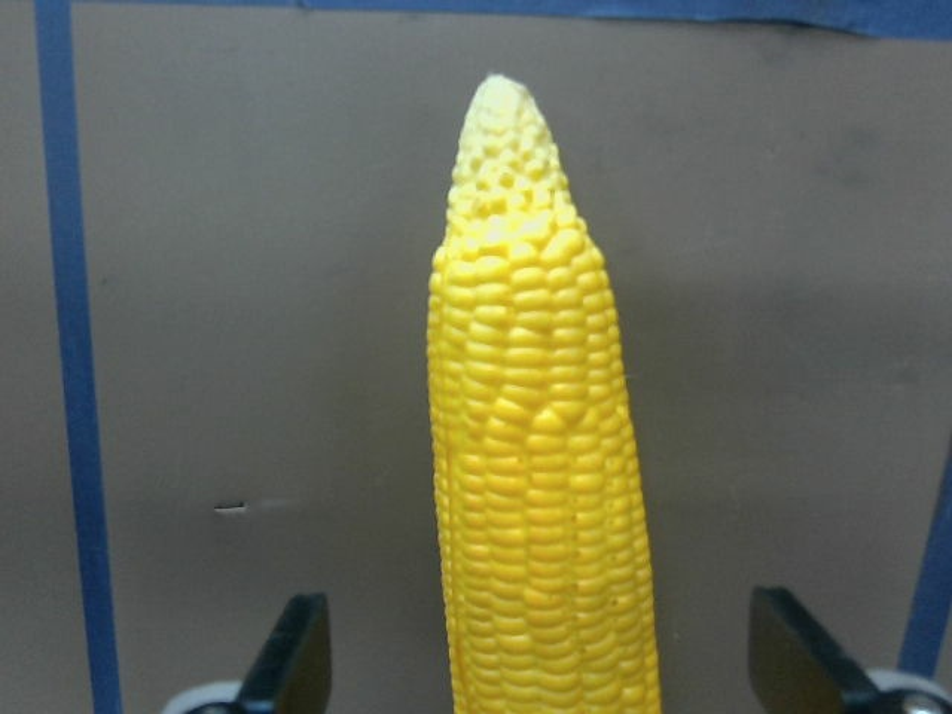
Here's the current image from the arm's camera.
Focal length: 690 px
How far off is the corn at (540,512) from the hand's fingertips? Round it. 3 centimeters.
